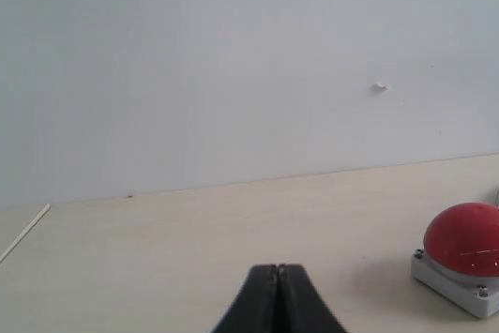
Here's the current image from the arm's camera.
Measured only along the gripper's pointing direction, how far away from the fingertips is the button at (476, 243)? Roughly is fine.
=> 25 cm.
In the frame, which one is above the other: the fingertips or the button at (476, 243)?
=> The button at (476, 243).
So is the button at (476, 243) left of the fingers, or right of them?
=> Right.
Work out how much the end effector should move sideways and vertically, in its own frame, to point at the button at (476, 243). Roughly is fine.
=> Right 17 cm, down 12 cm.
